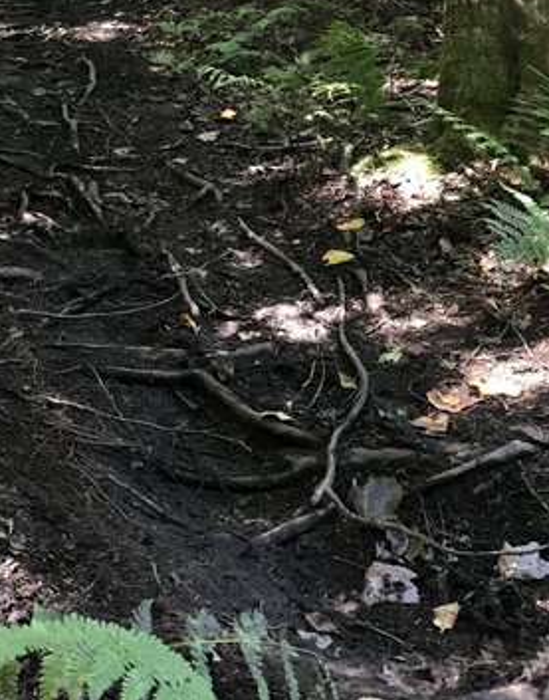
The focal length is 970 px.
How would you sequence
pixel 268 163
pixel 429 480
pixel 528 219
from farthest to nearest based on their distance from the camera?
1. pixel 268 163
2. pixel 528 219
3. pixel 429 480

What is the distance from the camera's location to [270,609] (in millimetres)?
2903

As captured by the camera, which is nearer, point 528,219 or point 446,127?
point 528,219

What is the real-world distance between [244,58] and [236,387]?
477 cm

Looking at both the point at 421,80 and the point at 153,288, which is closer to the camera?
the point at 153,288

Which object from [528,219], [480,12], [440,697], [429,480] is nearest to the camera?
[440,697]

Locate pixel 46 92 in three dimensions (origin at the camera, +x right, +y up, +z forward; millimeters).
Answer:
(-1833, 2067, 7603)

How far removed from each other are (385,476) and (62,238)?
257 centimetres

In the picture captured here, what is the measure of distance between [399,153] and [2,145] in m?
2.64

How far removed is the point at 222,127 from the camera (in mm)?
7014

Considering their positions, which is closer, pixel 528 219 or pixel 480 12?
pixel 528 219

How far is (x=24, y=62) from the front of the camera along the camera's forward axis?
27.1 feet

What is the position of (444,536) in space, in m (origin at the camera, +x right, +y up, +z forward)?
(0.57, -0.62, 3.35)

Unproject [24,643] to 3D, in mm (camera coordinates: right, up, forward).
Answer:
(-469, -547, 1872)

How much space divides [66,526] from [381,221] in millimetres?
3045

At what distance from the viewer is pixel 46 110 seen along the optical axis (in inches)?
285

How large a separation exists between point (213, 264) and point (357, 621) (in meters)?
2.62

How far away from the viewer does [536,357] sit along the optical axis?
426 centimetres

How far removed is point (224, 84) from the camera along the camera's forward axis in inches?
299

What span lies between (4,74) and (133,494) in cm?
570

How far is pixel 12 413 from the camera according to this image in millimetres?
3455

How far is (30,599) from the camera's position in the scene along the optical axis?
257 centimetres

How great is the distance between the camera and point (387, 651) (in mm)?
2872
